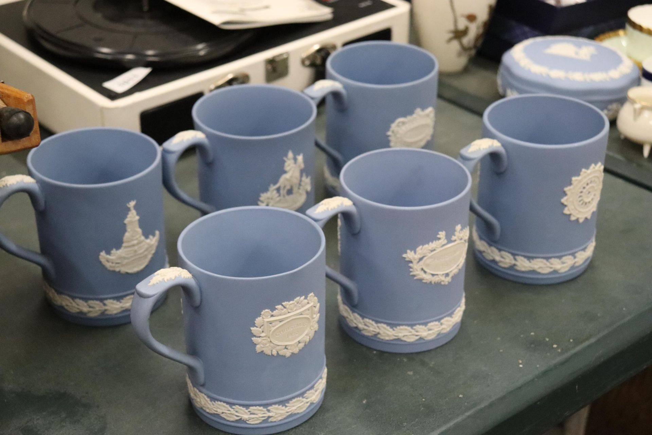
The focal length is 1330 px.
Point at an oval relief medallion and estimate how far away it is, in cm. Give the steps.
Position in the image: (287, 327)
Edge pixels: (255, 348), (319, 305)
Size in pixels = sqrt((319 - 255)^2 + (348 - 305)^2) = 77 px
Physical size ≈ 4.3 cm
Depth = focal length * physical size / size in pixels = 1330 * 4.3 / 77 = 74.3 cm
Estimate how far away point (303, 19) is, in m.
1.098
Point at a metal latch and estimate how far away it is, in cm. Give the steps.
Position in the image: (230, 81)
Edge pixels: (208, 87), (248, 75)
Size in pixels = sqrt((248 - 208)^2 + (87 - 75)^2) = 42 px
Physical size ≈ 3.3 cm
Depth = focal length * physical size / size in pixels = 1330 * 3.3 / 42 = 104.5 cm
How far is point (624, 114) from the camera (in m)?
1.050
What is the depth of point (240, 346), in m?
0.748
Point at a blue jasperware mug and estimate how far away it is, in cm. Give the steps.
Position in the image: (401, 248)
Edge pixels: (397, 148), (403, 351)
Size in pixels = sqrt((403 - 397)^2 + (351 - 148)^2) = 203 px
Physical size ≈ 12.6 cm
Depth = focal length * physical size / size in pixels = 1330 * 12.6 / 203 = 82.6 cm
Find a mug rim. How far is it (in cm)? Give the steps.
Position in the image: (250, 208)
Edge pixels: (177, 242), (325, 241)
Size in pixels = sqrt((325 - 177)^2 + (242 - 241)^2) = 148 px
Physical size ≈ 8.5 cm
Depth = focal length * physical size / size in pixels = 1330 * 8.5 / 148 = 76.4 cm
